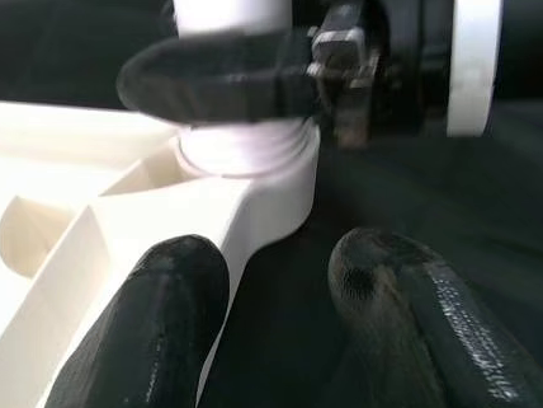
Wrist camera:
Which of the point at 161,332 or the point at 426,234 is the shorter distance from the camera?
A) the point at 161,332 B) the point at 426,234
A
How far into the scene is the point at 528,278, counting from the camera?
A) 126 millimeters B) 187 millimeters
B
For my depth test, please say which of the point at 515,61 and the point at 85,230 is the farther object.
A) the point at 85,230 B) the point at 515,61
A
